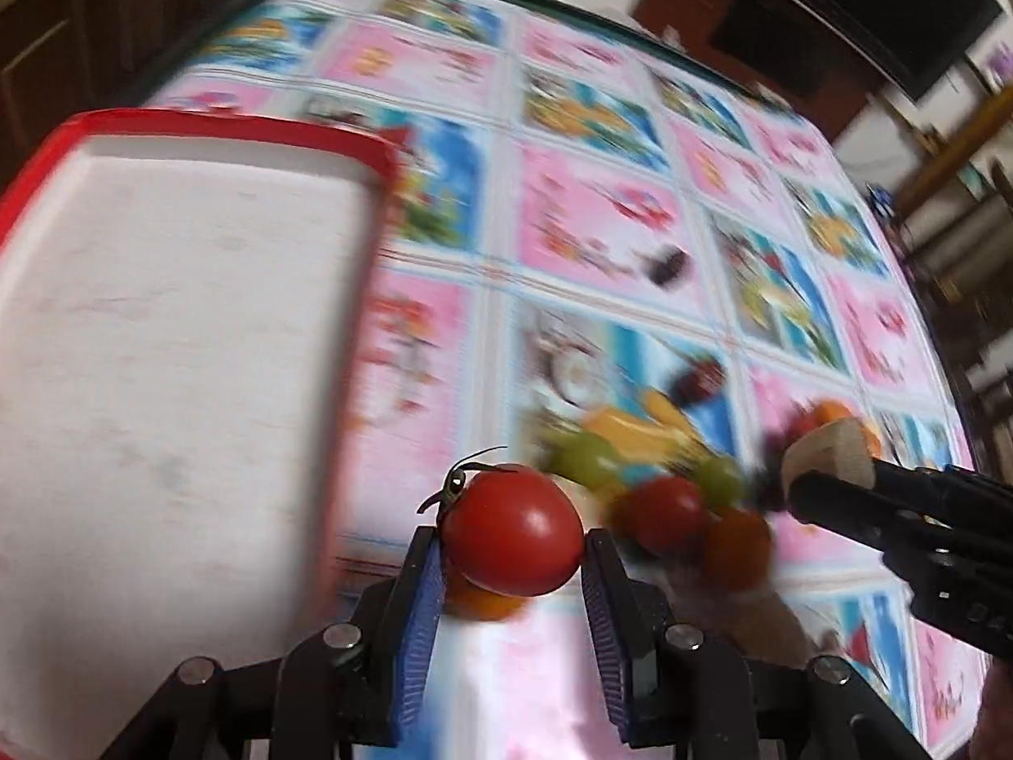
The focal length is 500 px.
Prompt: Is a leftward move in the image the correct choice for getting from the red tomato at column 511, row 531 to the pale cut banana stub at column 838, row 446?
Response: no

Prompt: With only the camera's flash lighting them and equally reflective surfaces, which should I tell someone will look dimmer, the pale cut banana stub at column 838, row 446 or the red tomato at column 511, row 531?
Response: the pale cut banana stub

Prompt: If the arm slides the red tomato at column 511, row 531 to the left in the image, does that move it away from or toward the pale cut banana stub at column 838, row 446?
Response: away from

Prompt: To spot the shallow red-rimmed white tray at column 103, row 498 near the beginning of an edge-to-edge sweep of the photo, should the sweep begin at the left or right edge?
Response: left

